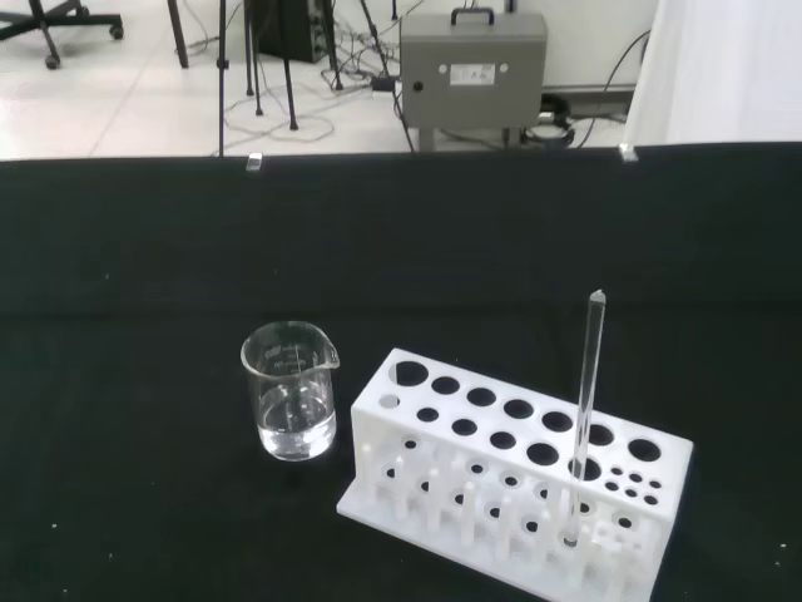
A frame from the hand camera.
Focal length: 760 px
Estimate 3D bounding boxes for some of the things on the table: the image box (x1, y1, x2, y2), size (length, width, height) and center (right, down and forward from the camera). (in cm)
glass beaker: [241, 321, 340, 462], [6.8, 6.8, 9.7], [-8.6, 7.3, 61.9] cm

